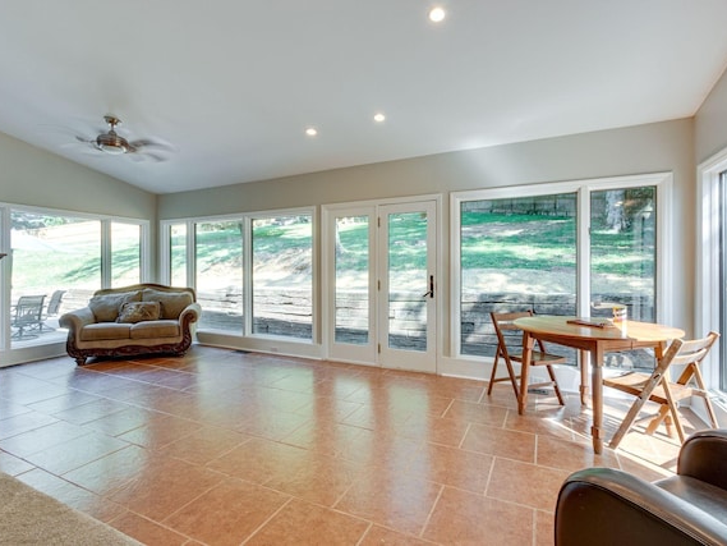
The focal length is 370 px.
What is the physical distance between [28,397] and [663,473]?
5143mm

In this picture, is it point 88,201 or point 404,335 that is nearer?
point 404,335

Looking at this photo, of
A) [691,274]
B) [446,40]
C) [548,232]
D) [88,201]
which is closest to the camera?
[446,40]

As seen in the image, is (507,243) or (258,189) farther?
(258,189)

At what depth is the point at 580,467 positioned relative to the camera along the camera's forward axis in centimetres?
234

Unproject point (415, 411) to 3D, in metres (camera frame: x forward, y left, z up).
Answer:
(3.24, -0.45, -1.19)

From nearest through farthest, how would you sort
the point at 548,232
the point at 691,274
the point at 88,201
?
the point at 691,274
the point at 548,232
the point at 88,201

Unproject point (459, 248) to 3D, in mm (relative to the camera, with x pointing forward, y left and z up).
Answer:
(4304, -1092, 278)

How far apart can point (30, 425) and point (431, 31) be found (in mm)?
4188

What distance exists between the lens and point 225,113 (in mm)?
3780

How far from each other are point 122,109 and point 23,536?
3814 mm

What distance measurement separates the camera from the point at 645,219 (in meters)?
3.58

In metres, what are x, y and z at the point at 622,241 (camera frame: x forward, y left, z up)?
(3.65, -2.48, 0.31)

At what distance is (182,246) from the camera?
6.42 meters

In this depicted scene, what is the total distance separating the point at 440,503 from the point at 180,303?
4.86 metres

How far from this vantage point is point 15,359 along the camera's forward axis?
4738 mm

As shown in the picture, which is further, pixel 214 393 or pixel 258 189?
pixel 258 189

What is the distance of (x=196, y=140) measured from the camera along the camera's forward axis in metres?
4.38

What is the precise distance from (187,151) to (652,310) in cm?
541

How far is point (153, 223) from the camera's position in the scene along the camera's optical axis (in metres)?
6.47

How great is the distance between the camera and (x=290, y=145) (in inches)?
172

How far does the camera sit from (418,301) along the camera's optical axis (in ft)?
14.8

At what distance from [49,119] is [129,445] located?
12.7 ft
